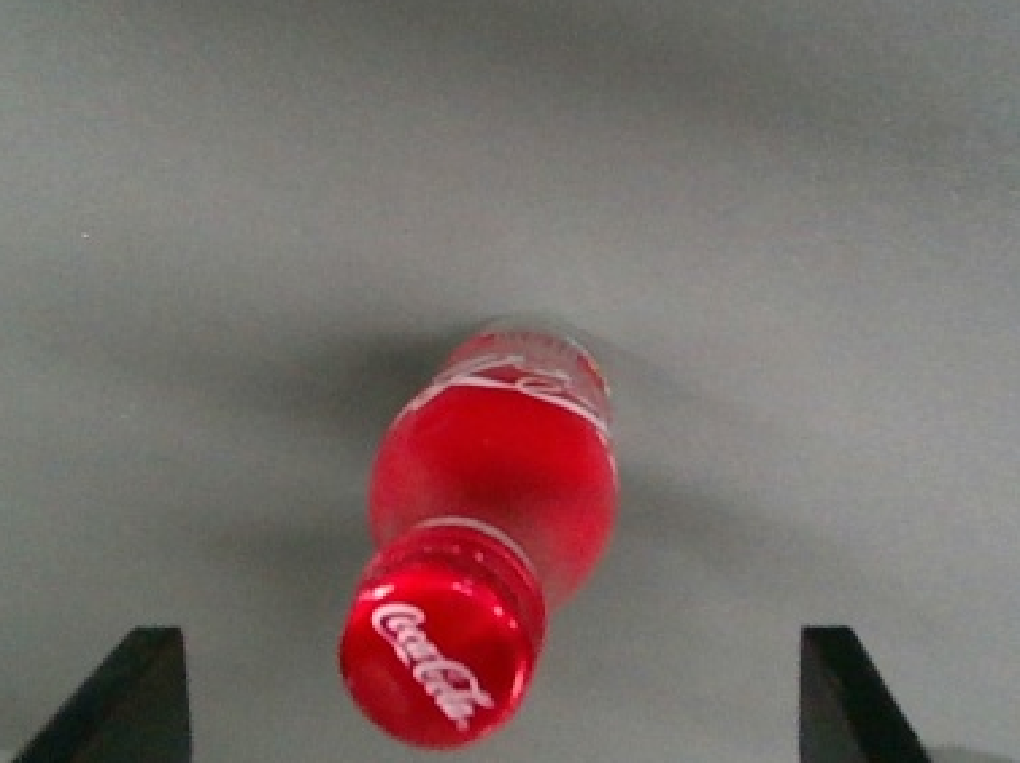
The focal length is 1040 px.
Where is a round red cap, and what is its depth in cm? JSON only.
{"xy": [446, 618], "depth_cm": 13.3}
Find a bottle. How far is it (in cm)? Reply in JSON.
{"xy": [495, 475], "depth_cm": 17.8}
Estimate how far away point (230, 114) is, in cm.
31.2
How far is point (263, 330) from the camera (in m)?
0.317
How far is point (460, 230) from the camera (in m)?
0.313
